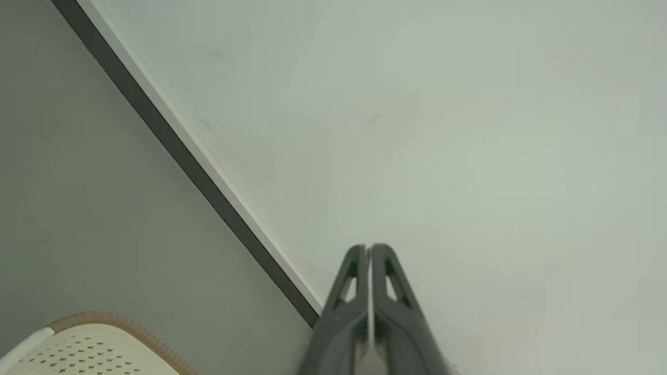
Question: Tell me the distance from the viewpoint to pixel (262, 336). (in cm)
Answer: It's roughly 71.1 centimeters from the lens.

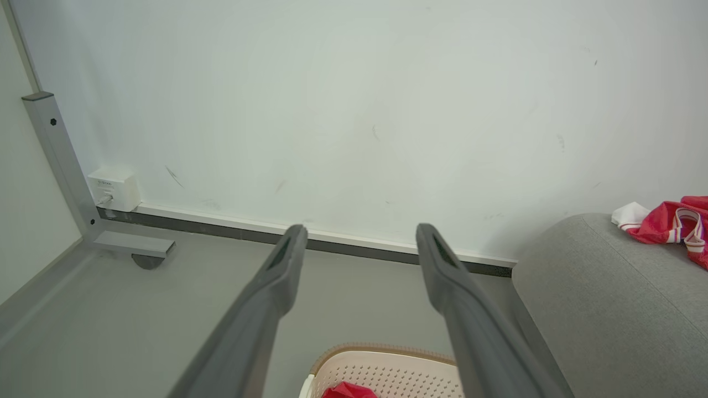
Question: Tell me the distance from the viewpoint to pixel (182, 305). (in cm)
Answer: It's roughly 58.6 centimeters from the lens.

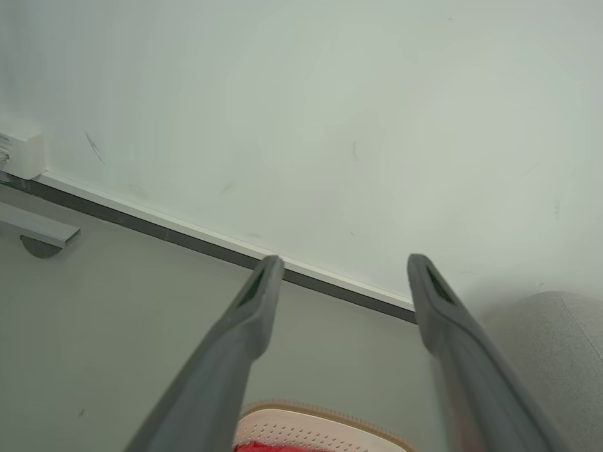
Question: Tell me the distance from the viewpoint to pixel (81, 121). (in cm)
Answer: It's roughly 62.7 centimeters from the lens.

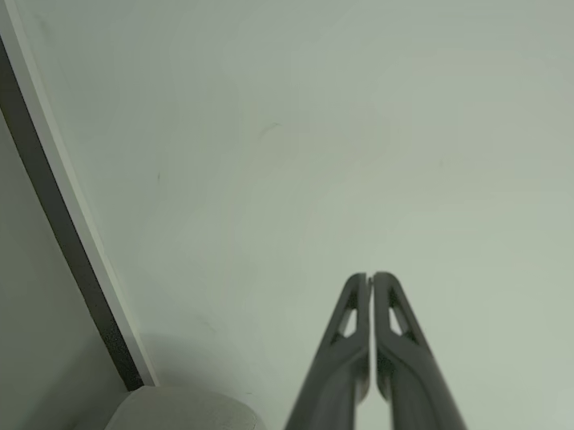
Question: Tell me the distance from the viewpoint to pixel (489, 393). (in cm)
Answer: It's roughly 72.4 centimeters from the lens.

